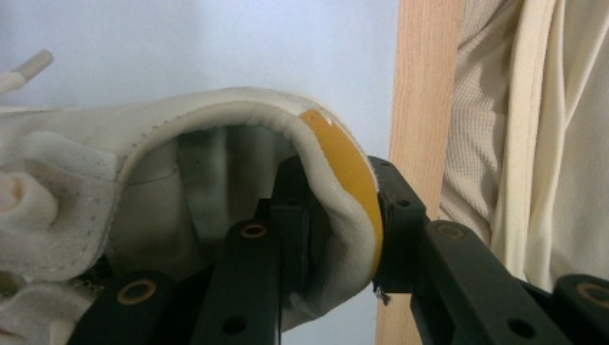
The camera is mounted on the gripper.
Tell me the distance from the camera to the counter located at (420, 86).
147 millimetres.
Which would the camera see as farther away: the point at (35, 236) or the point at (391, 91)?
The point at (391, 91).
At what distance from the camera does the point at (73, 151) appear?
64 millimetres.
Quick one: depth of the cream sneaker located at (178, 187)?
87 millimetres.
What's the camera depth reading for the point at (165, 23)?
106 millimetres.
